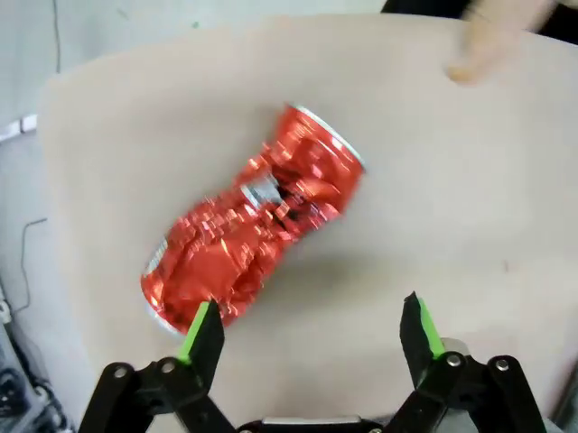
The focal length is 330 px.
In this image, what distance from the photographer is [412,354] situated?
0.397ft

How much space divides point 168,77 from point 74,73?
0.245 feet

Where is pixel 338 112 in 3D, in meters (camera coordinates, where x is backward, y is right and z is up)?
(-0.179, 0.026, 0.063)

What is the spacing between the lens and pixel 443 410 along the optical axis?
0.255 feet

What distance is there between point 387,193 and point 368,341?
98 mm

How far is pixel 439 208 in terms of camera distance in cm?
18.9

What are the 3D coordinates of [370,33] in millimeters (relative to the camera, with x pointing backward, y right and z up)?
(-170, 47, 113)

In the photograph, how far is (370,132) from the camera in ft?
0.59

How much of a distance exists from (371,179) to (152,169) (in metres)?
0.13

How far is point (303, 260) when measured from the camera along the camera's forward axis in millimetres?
194

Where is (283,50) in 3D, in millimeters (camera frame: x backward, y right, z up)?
(-172, -5, 100)

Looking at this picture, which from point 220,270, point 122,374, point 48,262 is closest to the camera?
point 122,374

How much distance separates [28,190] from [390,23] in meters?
1.51

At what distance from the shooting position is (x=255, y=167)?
149 millimetres

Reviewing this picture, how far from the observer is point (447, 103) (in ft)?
0.58

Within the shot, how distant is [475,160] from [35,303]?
5.646ft

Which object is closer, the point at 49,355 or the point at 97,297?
the point at 97,297

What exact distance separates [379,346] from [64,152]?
0.826 feet

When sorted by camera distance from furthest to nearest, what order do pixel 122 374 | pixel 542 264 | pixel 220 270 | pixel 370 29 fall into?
pixel 542 264
pixel 370 29
pixel 220 270
pixel 122 374

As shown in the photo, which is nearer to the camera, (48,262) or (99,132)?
(99,132)

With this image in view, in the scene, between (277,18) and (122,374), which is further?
(277,18)

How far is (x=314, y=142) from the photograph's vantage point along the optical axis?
0.428ft

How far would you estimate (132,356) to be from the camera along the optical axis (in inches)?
8.17
